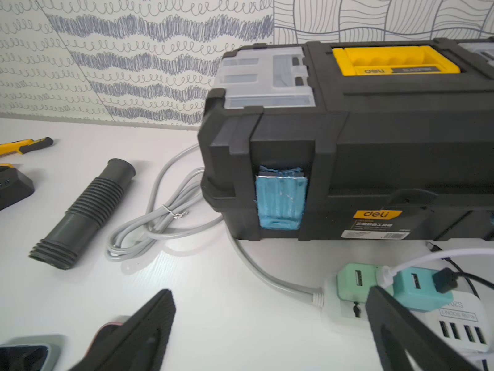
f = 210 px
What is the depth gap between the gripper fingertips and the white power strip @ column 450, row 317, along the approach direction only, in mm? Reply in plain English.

In the pointing direction, the distance still to close between the jaws and the white power strip @ column 450, row 317 is 77 millimeters.

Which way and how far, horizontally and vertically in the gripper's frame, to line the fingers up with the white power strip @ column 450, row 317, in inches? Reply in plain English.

In gripper coordinates, pointing the fingers straight at the white power strip @ column 450, row 317 calls for a shift of 7.6 inches right and 5.2 inches down.

